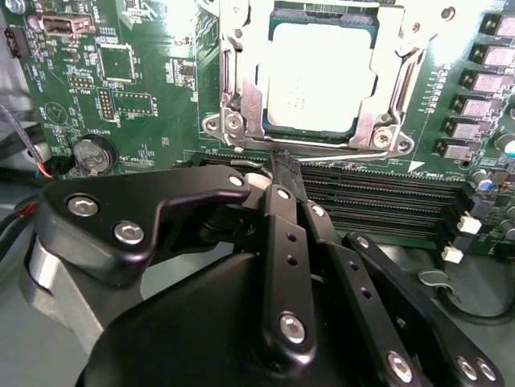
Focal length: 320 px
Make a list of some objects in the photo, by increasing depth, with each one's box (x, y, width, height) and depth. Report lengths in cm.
1. black cable: [0, 103, 43, 61], 15.1 cm
2. green motherboard: [2, 0, 513, 254], 15.1 cm
3. black cable: [435, 256, 80, 71], 16.4 cm

